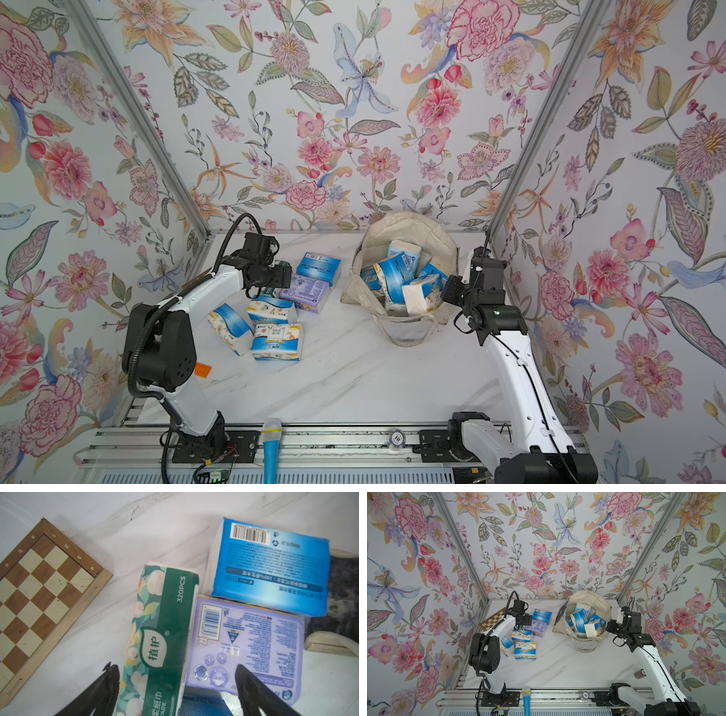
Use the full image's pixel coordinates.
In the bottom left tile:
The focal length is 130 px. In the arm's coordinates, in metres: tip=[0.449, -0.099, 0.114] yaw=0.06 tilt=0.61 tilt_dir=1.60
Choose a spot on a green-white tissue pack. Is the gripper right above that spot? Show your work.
Green-white tissue pack: pixel (160, 627)
Where the gripper would land: (177, 666)
Offset right in the picture ≈ -0.014 m
Offset up in the picture ≈ 0.031 m
Picture right, in the arm's axes = (cos(yaw), sin(yaw)) = (cos(0.06), sin(0.06)) = (0.998, 0.060)
Picture up, in the arm's axes = (-sin(yaw), cos(yaw)) = (-0.060, 0.998)
Move = offset right × picture right + offset up × picture up = -0.014 × (0.998, 0.060) + 0.031 × (-0.060, 0.998) = (-0.016, 0.030) m
New position = tip + move = (0.449, -0.099) + (-0.016, 0.030) = (0.433, -0.069) m
Distance to move = √((-0.016)² + 0.030²) = 0.034 m
Lined up (within 0.02 m)? 0.034 ≥ 0.02, so no
